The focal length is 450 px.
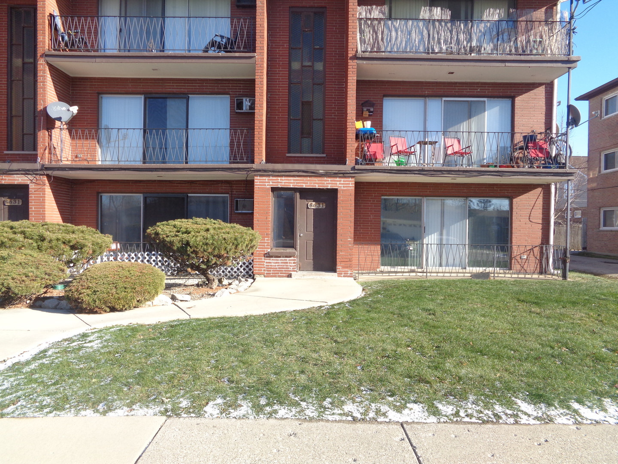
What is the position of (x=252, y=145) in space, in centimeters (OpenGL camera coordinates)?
(-171, 263, -1388)

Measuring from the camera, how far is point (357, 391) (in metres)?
4.57

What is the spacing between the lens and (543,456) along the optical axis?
11.7 ft

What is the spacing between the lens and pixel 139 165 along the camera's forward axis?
1256 cm

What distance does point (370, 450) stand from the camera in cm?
361

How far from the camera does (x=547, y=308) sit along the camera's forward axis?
785 centimetres

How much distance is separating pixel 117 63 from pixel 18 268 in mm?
7393

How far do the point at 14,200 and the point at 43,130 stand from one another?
236 cm

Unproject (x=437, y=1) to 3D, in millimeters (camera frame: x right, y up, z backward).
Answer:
(4036, 7229, -14242)

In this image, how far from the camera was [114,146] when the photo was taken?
14.1m

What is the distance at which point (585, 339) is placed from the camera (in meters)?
6.21

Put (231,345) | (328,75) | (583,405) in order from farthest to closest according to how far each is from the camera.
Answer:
(328,75) → (231,345) → (583,405)

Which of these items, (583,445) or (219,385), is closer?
(583,445)

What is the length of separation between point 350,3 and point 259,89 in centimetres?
345

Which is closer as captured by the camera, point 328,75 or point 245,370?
point 245,370

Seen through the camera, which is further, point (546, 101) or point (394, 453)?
point (546, 101)

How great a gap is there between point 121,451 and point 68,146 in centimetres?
1257

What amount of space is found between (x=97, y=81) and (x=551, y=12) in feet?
46.6

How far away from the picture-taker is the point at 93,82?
14.1 metres

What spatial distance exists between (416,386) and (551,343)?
8.07 ft

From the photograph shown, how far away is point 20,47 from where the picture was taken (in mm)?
13734

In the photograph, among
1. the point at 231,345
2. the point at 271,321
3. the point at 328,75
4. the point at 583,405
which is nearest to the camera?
the point at 583,405

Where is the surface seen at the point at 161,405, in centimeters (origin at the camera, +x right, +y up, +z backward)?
(-139, -163, -425)
